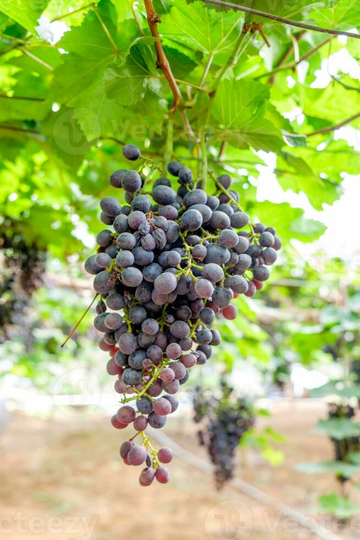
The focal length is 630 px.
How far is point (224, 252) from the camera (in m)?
0.485
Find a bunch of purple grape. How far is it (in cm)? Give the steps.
Position in the image: (167, 288)
Edge pixels: (140, 481), (189, 169)
Apparent span = √((189 - 140)² + (481 - 169)²) = 316 px
Real span ≈ 24.4 cm
Depth = focal length · real span / apparent span = 630 · 24.4 / 316 = 48.6 cm
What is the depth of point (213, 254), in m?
0.483
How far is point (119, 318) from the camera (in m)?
0.484
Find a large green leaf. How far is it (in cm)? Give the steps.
Position in the image: (245, 116)
Edge pixels: (221, 83), (269, 150)
Apparent span = √((269 - 221)² + (150 - 83)²) = 82 px
Real span ≈ 7.3 cm
Depth = focal length · real span / apparent span = 630 · 7.3 / 82 = 56.1 cm
